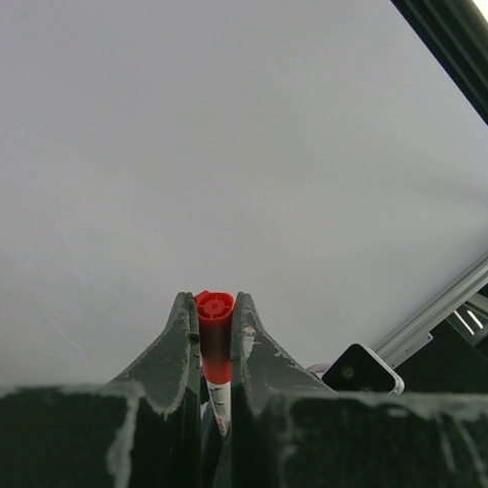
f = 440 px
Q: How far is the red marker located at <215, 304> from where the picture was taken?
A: In this image, the depth of the red marker located at <215, 304> is roughly 12.8 centimeters.
